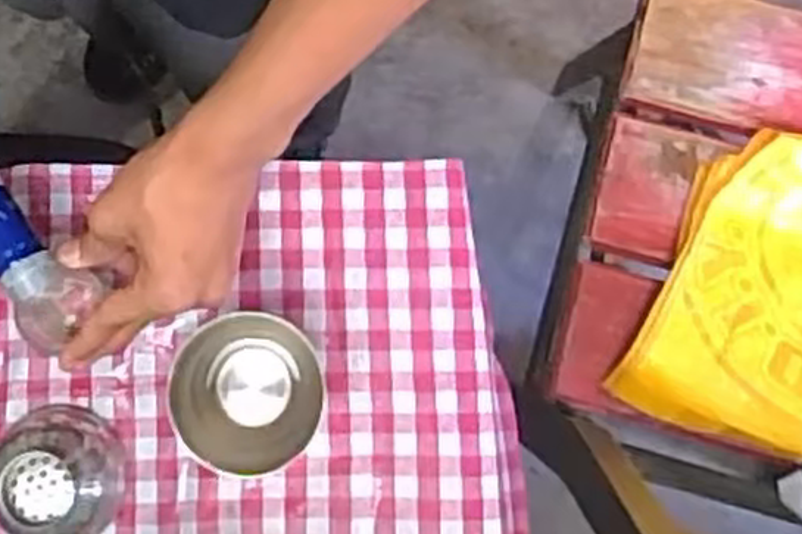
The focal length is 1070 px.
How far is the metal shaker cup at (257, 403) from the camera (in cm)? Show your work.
Endpoints: (246, 311), (246, 477)
Real size ≈ 8.5 cm
Size in the image = 477 - 311 = 166 px
Depth = focal length * real size / size in the image = 1070 * 8.5 / 166 = 54.8 cm
